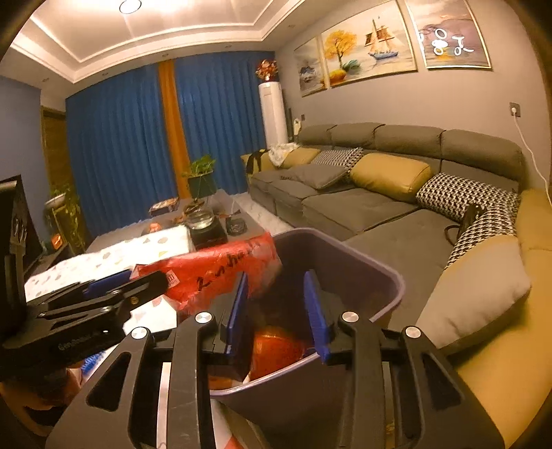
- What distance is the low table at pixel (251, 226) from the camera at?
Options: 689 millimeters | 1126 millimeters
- 1126 millimeters
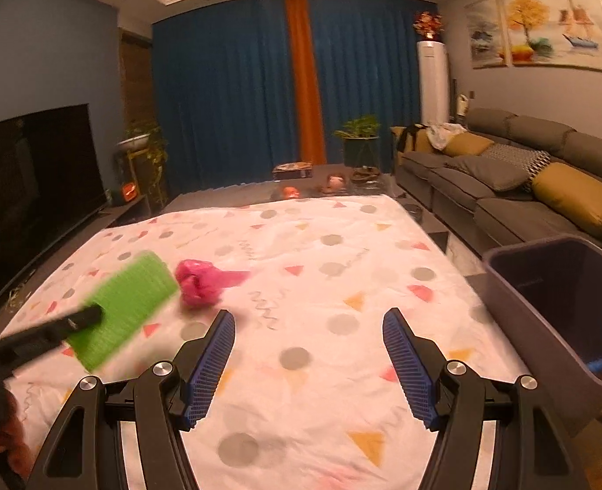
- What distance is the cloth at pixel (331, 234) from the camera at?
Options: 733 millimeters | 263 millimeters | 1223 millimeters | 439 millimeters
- 439 millimeters
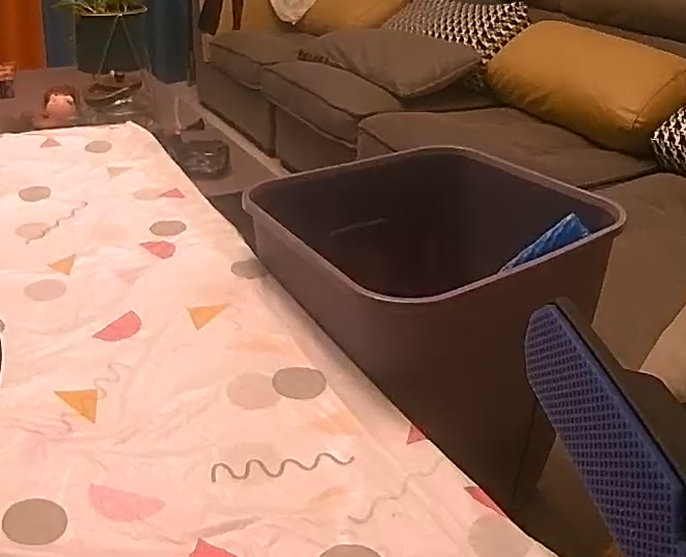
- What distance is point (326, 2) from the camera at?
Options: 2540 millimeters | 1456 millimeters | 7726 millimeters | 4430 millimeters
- 2540 millimeters
